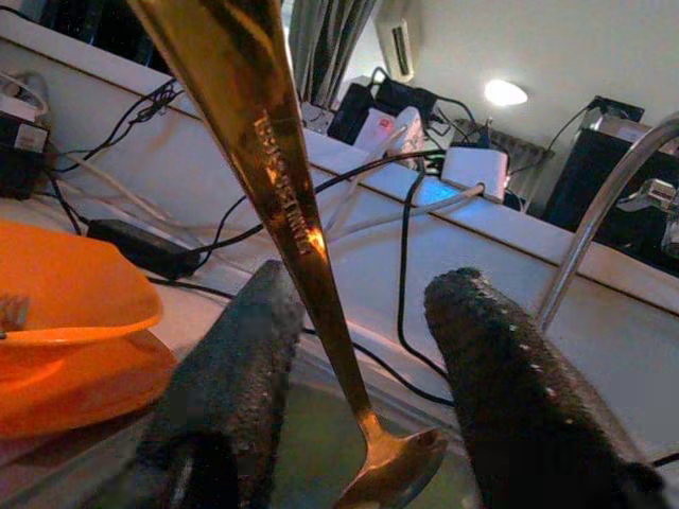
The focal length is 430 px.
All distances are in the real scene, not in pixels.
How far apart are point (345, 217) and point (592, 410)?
1.423 feet

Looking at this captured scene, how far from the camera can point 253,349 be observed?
68 millimetres

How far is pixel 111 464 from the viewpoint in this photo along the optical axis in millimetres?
217

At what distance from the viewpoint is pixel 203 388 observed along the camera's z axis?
0.200 feet

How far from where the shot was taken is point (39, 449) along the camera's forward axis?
20.7 cm

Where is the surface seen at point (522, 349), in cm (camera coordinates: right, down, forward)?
(3.0, 1.6, 6.9)

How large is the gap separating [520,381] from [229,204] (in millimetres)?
494

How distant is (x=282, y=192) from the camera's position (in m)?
0.067

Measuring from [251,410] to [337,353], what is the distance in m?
0.047

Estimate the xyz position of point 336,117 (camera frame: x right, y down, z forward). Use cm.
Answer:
(-0.1, -17.7, 55.9)

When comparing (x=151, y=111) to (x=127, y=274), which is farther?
(x=151, y=111)

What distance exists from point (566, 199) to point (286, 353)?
0.544m

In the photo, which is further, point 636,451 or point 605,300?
point 605,300

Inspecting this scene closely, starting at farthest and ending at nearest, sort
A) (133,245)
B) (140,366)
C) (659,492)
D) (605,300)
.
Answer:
(133,245)
(605,300)
(140,366)
(659,492)

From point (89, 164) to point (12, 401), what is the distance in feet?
1.426

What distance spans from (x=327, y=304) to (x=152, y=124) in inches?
21.87

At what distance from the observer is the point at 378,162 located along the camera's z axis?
46.3 cm

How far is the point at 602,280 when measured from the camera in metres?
0.423

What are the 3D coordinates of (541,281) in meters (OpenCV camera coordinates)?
(0.216, 0.032, 0.444)

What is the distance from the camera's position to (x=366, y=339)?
49.1cm

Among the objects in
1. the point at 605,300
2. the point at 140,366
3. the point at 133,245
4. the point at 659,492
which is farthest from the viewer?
the point at 133,245

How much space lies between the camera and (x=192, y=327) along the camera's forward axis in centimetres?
41.2

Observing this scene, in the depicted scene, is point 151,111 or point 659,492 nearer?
point 659,492
